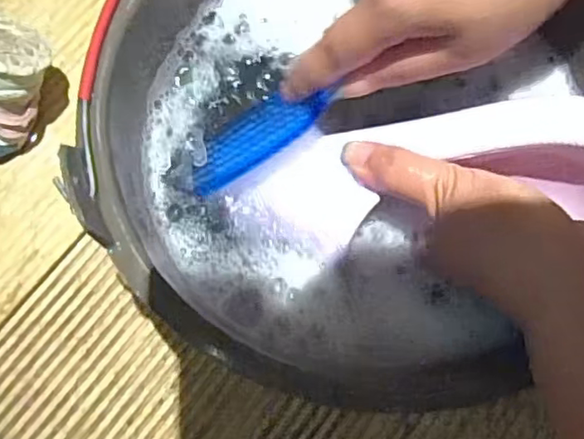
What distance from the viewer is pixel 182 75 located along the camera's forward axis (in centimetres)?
34.7

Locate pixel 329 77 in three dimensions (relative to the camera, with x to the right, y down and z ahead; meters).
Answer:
(0.018, -0.068, 0.291)

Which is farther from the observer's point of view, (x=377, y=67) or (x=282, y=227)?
(x=282, y=227)

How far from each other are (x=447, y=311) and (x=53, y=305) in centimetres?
27.7

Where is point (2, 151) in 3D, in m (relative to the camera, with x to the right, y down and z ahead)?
(-0.210, -0.049, 0.435)

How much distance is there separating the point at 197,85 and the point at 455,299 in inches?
7.25

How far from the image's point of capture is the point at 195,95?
0.34 m

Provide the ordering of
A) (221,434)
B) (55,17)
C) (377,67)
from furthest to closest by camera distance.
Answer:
(55,17) → (221,434) → (377,67)

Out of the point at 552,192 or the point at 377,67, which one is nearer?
the point at 377,67

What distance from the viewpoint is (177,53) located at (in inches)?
13.67

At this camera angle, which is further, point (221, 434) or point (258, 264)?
point (221, 434)

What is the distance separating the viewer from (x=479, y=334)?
0.29 m

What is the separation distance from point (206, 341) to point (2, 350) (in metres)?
0.20

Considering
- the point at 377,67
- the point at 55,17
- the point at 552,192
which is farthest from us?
the point at 55,17

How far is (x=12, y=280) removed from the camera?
1.409 feet

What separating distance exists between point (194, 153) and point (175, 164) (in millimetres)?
12

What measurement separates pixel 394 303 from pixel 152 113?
0.558 ft

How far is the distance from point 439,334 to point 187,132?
171 millimetres

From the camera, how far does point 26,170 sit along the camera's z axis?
17.68 inches

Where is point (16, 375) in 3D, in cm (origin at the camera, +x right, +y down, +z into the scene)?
(-18.9, 10.7, 41.2)

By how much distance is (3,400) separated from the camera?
0.41 metres

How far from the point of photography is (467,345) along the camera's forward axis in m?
0.29

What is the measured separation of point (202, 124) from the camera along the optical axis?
34.0 centimetres
